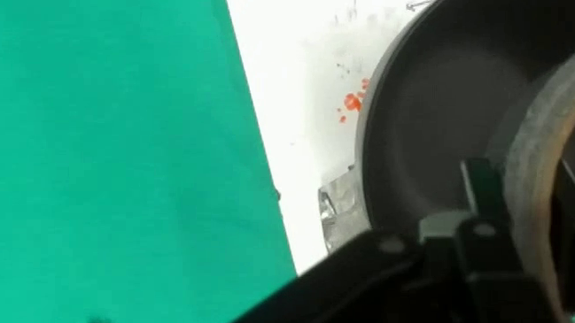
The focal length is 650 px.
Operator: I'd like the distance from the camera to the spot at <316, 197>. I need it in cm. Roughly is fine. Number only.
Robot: 36
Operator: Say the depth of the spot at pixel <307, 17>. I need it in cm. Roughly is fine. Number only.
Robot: 35
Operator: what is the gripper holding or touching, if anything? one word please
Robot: ring
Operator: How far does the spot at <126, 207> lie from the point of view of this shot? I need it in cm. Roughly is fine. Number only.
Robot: 36
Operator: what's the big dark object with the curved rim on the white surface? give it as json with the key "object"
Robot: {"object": "bowl"}
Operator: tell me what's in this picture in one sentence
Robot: a black gripper is at a greyish ring over a black bowl on a white surface with some red-orange spots and a shiny silver patch, next to a big green area.
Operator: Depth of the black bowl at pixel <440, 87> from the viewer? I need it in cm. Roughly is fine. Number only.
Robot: 34
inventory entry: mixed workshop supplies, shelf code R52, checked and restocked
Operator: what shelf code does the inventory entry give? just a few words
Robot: shelf code R52
